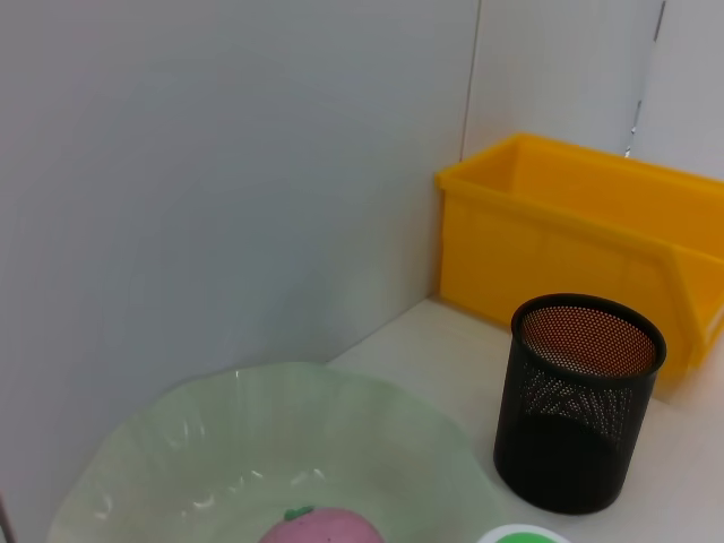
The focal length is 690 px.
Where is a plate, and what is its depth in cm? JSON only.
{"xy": [226, 453], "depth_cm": 40.9}
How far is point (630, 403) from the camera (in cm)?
37.0
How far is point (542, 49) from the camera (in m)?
0.612
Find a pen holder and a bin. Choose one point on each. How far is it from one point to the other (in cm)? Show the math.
Pen holder: at (583, 402), depth ≈ 36.6 cm
Bin: at (587, 226), depth ≈ 47.9 cm
Offset in the image plane ≈ 10.8 cm
Depth offset = 47.9 - 36.6 = 11.3 cm
Total distance = √(offset in the image plane² + depth offset²) = √(10.8² + 11.3²) = 15.6 cm
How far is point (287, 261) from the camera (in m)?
0.448
